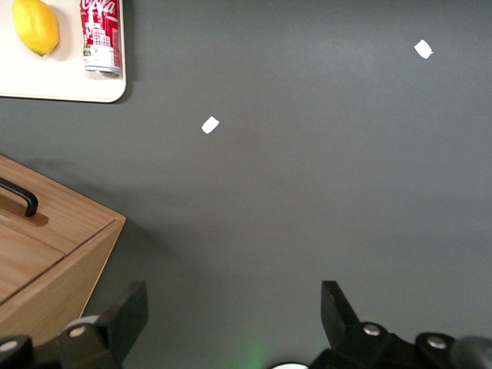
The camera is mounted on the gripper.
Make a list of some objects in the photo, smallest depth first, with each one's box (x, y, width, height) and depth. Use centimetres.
- wooden drawer cabinet: [0, 156, 125, 188], 37.6 cm
- yellow lemon: [12, 0, 47, 56], 43.3 cm
- red soda can: [80, 0, 41, 74], 44.5 cm
- white tray: [0, 0, 126, 102], 49.8 cm

